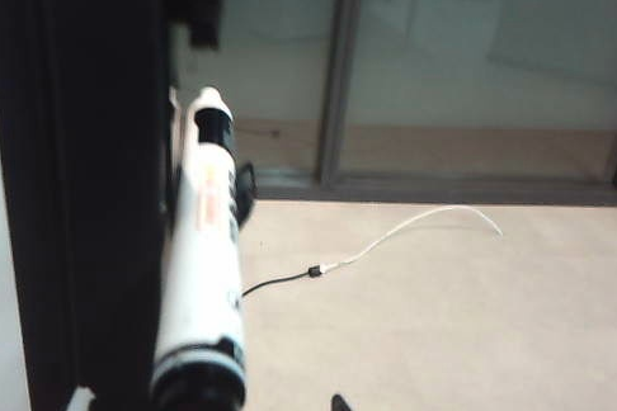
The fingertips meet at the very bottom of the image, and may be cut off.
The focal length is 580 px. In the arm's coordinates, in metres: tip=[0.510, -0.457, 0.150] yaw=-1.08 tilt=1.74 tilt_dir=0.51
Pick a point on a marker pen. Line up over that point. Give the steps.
Marker pen: pixel (199, 269)
Spot straight below the gripper: (212, 402)
Offset right in the picture ≈ -0.006 m
Offset up in the picture ≈ 0.019 m
Picture right, in the arm's axes = (cos(yaw), sin(yaw)) = (cos(-1.08), sin(-1.08)) = (0.471, -0.882)
Picture up, in the arm's axes = (-sin(yaw), cos(yaw)) = (0.882, 0.471)
Move = offset right × picture right + offset up × picture up = -0.006 × (0.471, -0.882) + 0.019 × (0.882, 0.471) = (0.014, 0.014) m
Target = tip + move = (0.510, -0.457) + (0.014, 0.014) = (0.524, -0.443) m
Length of the move = √(0.014² + 0.014²) = 0.01980 m
Lined up to begin with (within 0.02 m)? 0.01980 < 0.02, so yes
